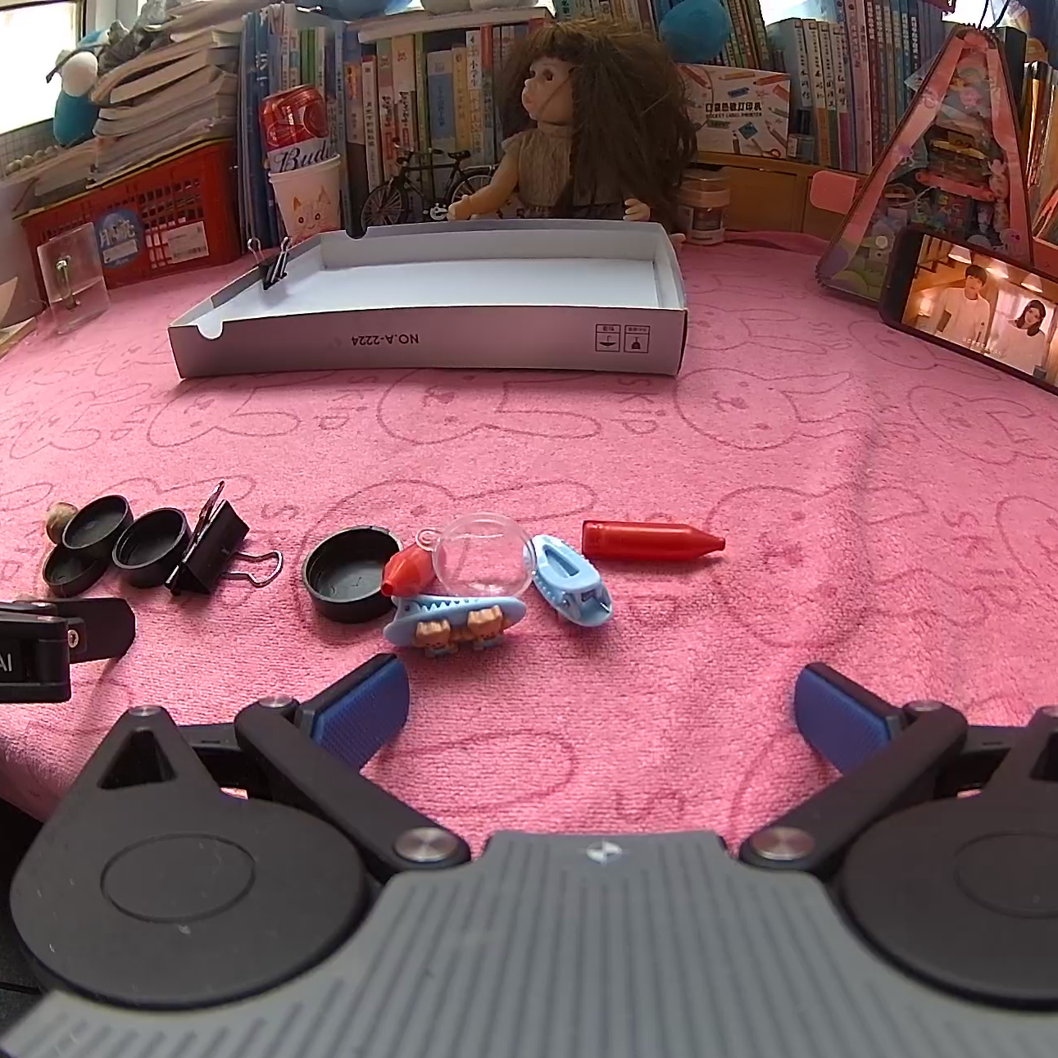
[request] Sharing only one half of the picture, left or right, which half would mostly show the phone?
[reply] right
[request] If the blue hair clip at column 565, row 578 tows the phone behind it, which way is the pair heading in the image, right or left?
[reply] left
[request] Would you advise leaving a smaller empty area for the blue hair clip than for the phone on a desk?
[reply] yes
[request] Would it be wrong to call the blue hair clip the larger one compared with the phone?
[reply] yes
